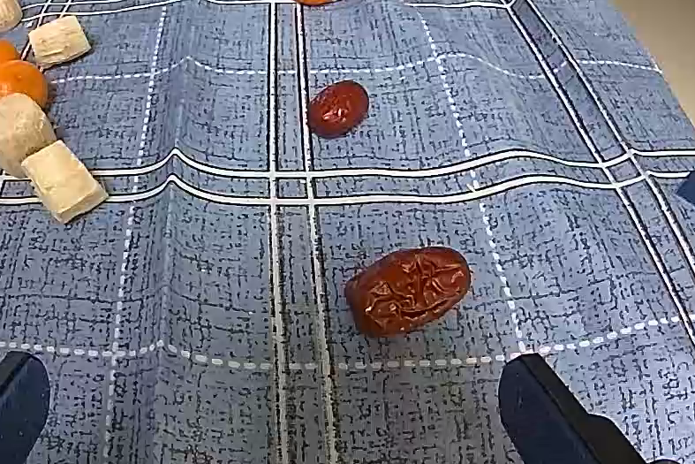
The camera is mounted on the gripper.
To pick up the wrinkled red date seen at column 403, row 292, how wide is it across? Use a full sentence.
A grasp on the wrinkled red date seen at column 403, row 292 requires a jaw opening of about 1.0 in.

